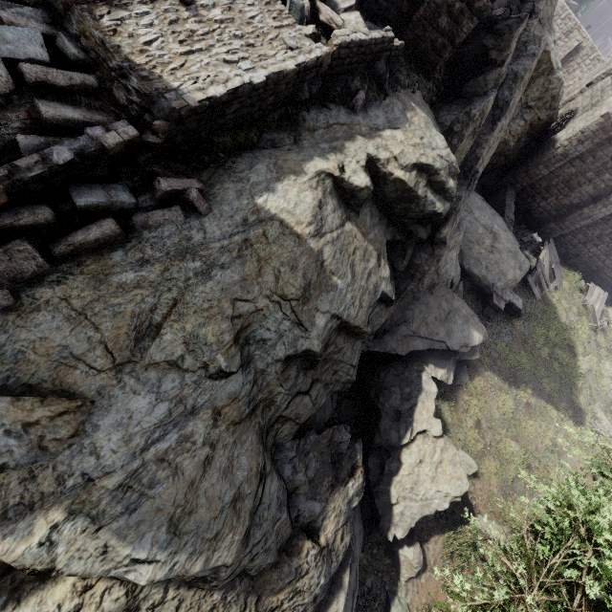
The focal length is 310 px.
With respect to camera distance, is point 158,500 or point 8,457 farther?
point 158,500

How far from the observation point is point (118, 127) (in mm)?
3488

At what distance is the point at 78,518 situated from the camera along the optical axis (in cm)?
291

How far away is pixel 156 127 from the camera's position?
3.68m

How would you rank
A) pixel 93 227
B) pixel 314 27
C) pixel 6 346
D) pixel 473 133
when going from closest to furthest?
1. pixel 6 346
2. pixel 93 227
3. pixel 314 27
4. pixel 473 133

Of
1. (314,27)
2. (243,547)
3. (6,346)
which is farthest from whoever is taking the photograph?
(314,27)

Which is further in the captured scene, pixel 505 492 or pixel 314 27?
pixel 505 492

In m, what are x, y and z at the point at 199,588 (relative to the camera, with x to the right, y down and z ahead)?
(-1.42, 3.76, 4.07)

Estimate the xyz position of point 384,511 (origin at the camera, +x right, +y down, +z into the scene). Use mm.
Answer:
(2230, 5797, 8648)

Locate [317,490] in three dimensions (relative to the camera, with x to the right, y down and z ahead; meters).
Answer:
(0.23, 3.47, 5.77)

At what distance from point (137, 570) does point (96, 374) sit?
2.07 metres

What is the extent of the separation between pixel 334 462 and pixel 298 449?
1272 millimetres

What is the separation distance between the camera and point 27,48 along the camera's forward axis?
11.1ft

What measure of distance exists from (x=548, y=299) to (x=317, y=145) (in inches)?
876

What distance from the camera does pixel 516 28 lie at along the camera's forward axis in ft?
28.3

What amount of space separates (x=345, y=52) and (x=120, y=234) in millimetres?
5338

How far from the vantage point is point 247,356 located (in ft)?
14.3

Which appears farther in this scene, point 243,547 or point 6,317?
point 243,547

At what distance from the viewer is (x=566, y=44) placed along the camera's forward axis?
30.6 m

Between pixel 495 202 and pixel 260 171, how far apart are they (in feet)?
72.1

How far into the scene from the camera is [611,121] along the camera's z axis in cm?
1658

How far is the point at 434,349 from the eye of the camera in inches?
481

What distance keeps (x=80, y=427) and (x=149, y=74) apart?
13.9ft
